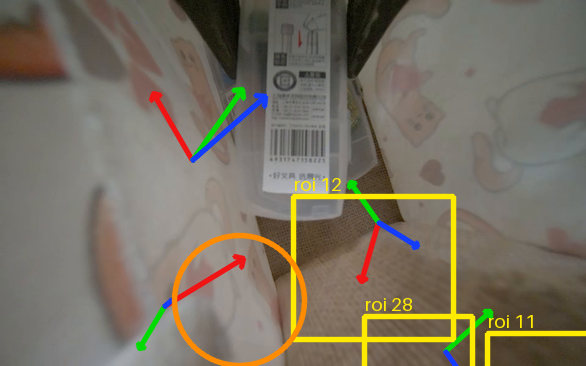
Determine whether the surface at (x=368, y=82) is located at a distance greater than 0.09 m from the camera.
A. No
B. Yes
B
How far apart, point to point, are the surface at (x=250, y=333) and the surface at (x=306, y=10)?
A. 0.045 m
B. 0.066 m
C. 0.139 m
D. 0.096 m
D
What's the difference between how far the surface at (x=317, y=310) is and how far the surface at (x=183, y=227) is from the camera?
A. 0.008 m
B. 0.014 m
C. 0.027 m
C
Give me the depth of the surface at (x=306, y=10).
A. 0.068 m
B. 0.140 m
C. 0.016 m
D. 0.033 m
A
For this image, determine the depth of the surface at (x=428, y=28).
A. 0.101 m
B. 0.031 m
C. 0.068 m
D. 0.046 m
A
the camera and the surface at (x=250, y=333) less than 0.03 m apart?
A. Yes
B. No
B
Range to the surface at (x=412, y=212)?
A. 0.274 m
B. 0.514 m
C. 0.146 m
C
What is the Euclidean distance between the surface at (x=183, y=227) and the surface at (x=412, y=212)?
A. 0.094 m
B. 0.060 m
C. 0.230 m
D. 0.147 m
D
